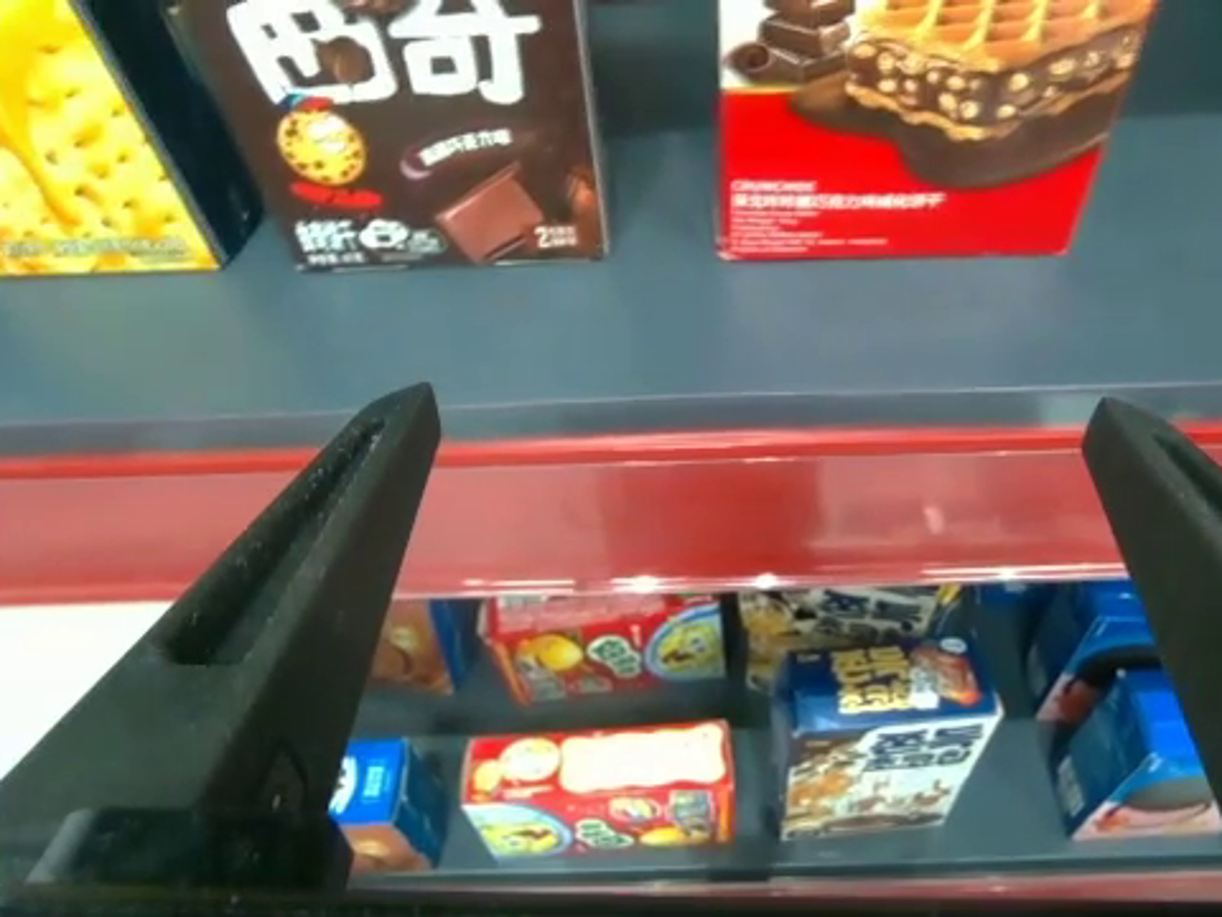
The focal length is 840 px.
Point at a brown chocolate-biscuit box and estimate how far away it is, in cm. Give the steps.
Position in the image: (408, 103)
Opposite edges: (235, 135), (594, 135)
Apparent size = 594 - 235 = 359 px
Actual size ≈ 9.5 cm
Depth = focal length · actual size / apparent size = 840 · 9.5 / 359 = 22.2 cm
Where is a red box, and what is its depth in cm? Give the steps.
Position in the image: (596, 790)
Opposite edges: (464, 799), (731, 781)
Apparent size = √((731 - 464)² + (799 - 781)²) = 268 px
Actual size ≈ 15.3 cm
Depth = focal length · actual size / apparent size = 840 · 15.3 / 268 = 48.0 cm
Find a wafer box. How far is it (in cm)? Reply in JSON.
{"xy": [64, 169], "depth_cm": 22.7}
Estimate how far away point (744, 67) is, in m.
0.197
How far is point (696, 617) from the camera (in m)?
0.549
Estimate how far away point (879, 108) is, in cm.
20.4
